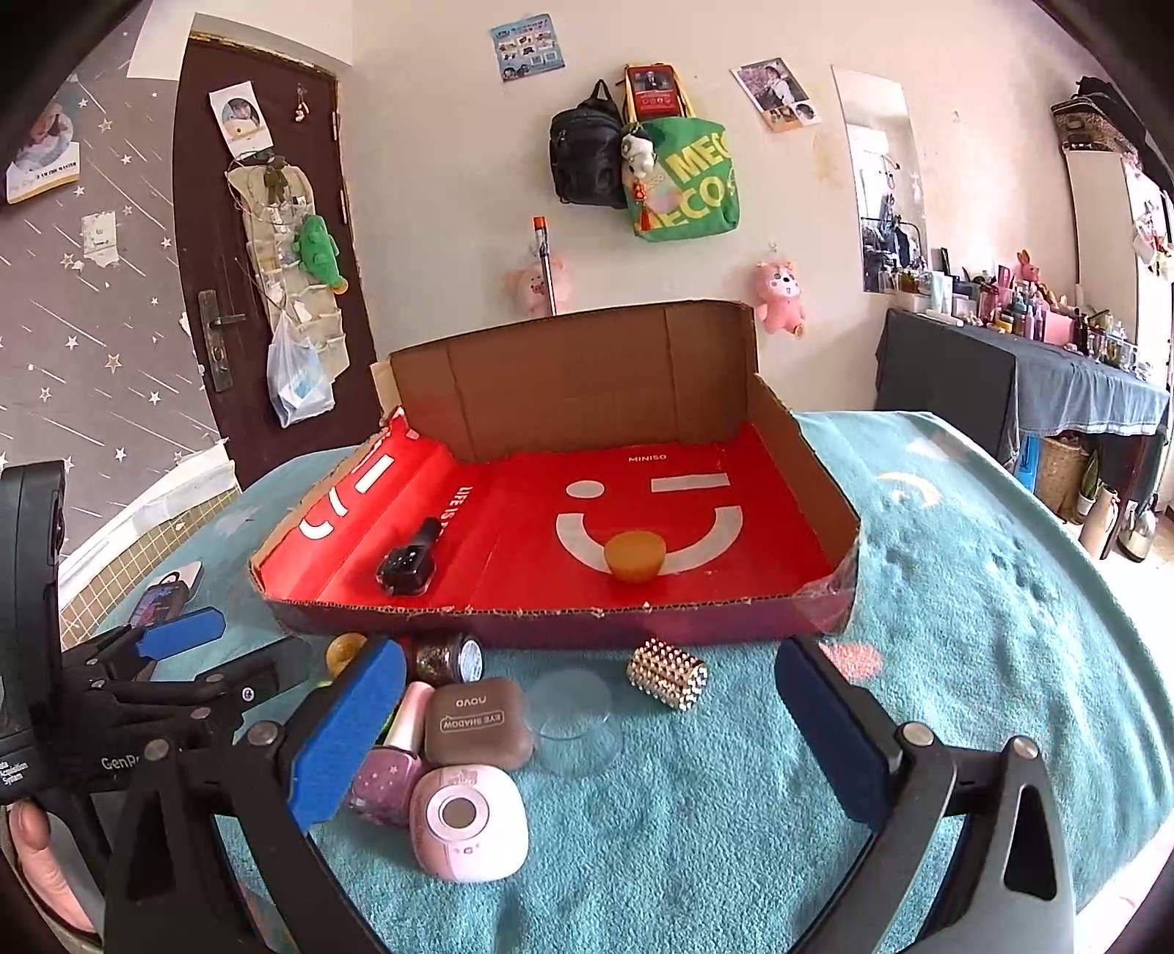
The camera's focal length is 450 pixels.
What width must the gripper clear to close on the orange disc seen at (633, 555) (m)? About 0.036 m.
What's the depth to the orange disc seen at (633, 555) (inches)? About 10.4 in.
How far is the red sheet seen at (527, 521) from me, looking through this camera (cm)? About 34.1 cm.
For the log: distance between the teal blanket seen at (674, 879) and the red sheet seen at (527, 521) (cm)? About 26.5 cm.
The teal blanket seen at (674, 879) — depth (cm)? About 12.0 cm.
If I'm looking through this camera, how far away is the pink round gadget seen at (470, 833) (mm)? About 127 mm.
